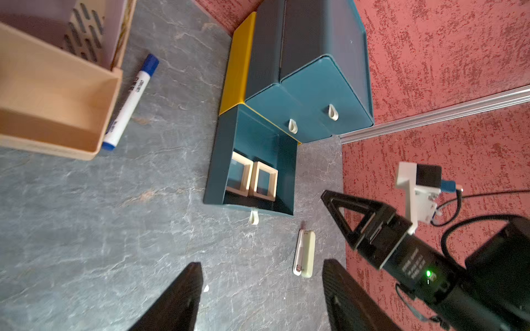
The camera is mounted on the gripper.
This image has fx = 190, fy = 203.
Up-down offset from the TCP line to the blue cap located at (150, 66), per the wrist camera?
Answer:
3.4 in up
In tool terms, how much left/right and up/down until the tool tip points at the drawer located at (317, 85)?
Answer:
2.9 in right, then 2.5 in up
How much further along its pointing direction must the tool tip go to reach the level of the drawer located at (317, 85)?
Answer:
about 8.1 in
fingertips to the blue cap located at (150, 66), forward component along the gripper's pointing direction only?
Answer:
about 9.4 in
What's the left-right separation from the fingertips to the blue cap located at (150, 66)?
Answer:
6.5 in left
